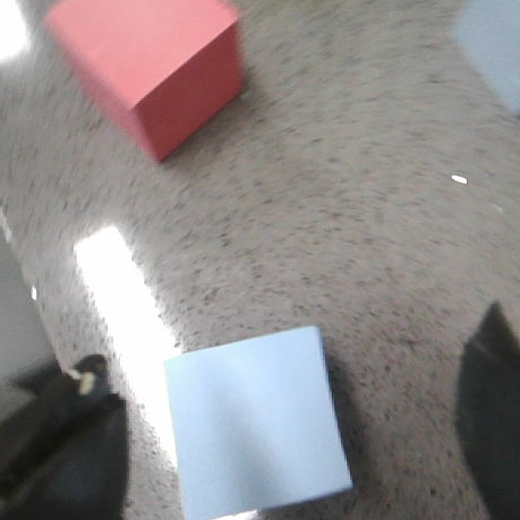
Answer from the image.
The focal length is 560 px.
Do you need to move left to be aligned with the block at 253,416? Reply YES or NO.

YES

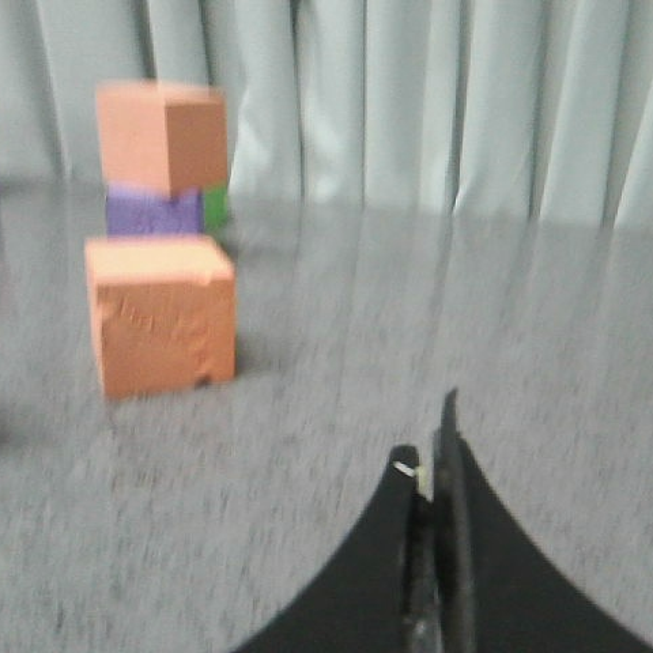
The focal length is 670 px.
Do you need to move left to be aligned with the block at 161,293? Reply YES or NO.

YES

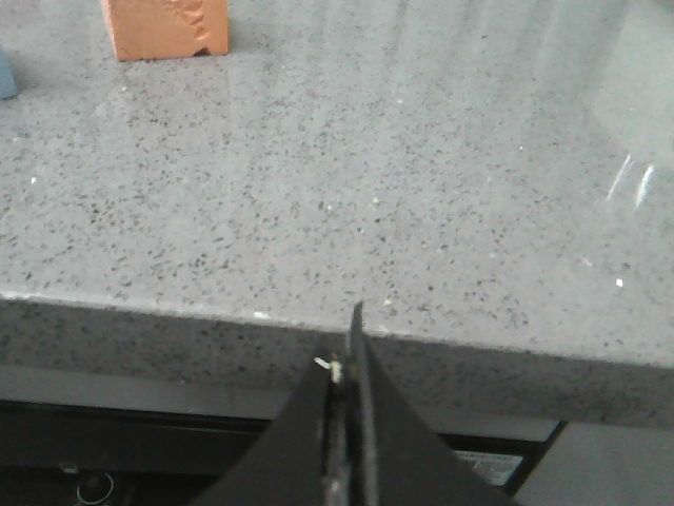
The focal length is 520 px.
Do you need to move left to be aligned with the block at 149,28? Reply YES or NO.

YES

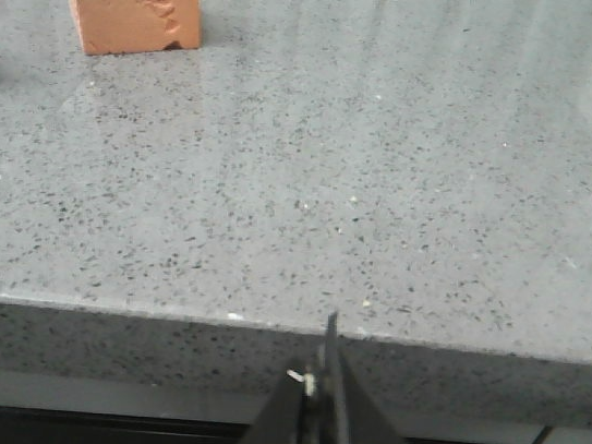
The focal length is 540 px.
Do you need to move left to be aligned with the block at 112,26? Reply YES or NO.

YES

